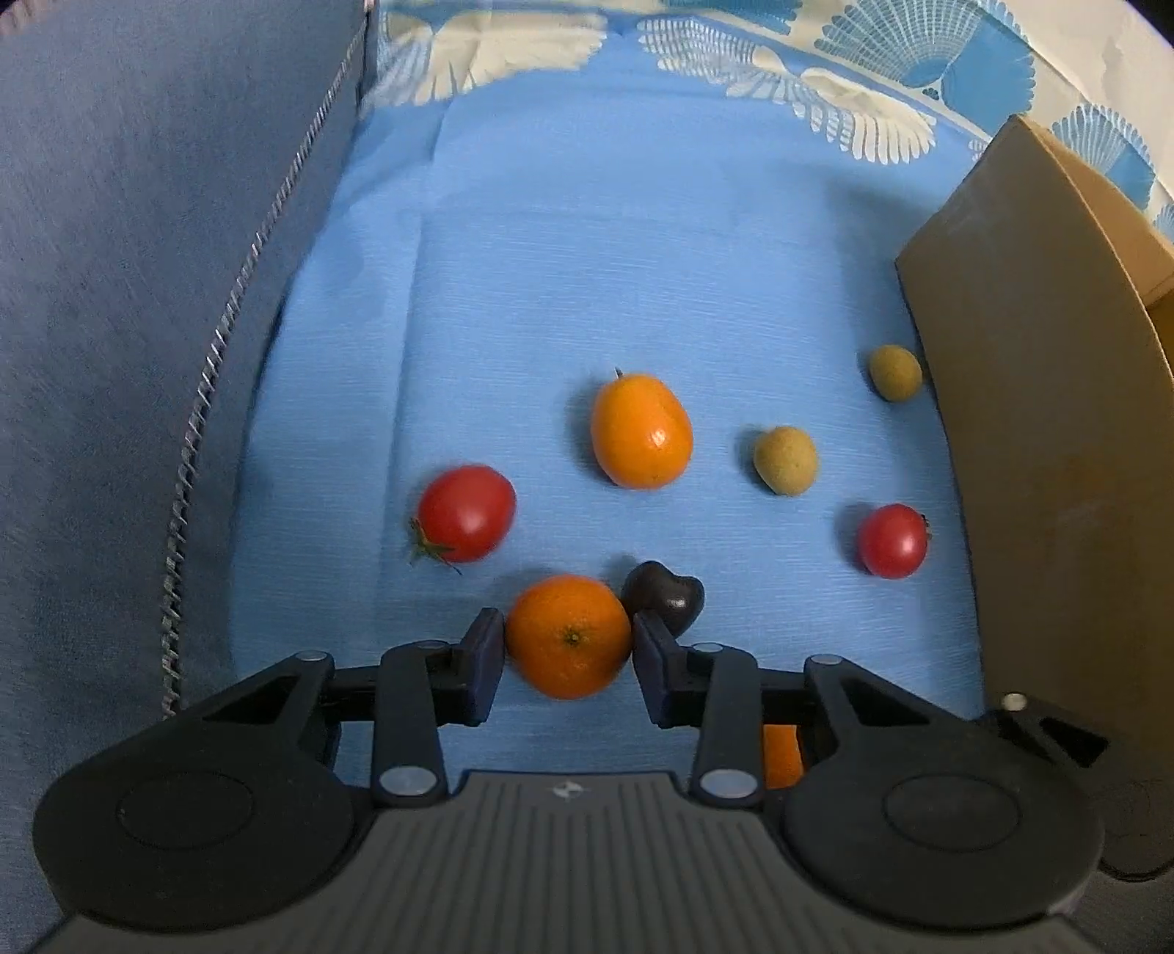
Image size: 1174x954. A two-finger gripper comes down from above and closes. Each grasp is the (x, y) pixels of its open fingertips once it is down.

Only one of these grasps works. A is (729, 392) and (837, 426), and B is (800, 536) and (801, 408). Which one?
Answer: B

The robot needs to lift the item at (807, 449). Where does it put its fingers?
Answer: [[745, 416], [816, 515]]

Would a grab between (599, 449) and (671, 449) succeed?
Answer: No

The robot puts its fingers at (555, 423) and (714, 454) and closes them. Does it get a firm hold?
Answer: Yes

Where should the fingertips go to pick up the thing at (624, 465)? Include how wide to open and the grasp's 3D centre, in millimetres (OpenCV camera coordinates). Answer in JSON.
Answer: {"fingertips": [[564, 404], [707, 483]], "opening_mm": 62, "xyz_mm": [24, -18, 204]}

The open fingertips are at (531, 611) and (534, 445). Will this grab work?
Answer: No

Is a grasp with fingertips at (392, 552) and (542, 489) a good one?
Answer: Yes

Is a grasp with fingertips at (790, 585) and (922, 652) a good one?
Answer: No

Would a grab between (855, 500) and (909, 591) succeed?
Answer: Yes

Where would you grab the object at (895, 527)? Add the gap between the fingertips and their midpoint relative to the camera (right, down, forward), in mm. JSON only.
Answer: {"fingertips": [[866, 487], [900, 604]], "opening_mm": 53, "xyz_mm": [133, 23, 205]}

